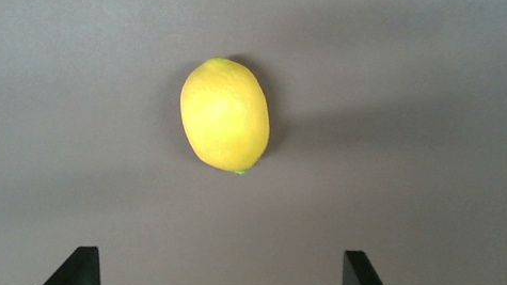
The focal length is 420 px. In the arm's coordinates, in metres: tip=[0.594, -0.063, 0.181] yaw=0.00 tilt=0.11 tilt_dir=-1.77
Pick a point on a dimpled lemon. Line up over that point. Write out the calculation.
Dimpled lemon: pixel (224, 109)
Spot straight below the gripper: (237, 165)
Error right in the picture ≈ -0.006 m
Error up in the picture ≈ 0.043 m
Picture right, in the arm's axes = (cos(yaw), sin(yaw)) = (cos(0.00), sin(0.00)) = (1.000, 0.000)
Picture up, in the arm's axes = (-sin(yaw), cos(yaw)) = (0.000, 1.000)
Move = error right × picture right + error up × picture up = -0.006 × (1.000, 0.000) + 0.043 × (0.000, 1.000) = (-0.006, 0.043) m
Goal = tip + move = (0.594, -0.063) + (-0.006, 0.043) = (0.588, -0.020) m
Distance to move = √((-0.006)² + 0.043²) = 0.043 m
Already lined up (within 0.02 m)? 0.043 ≥ 0.02, so no
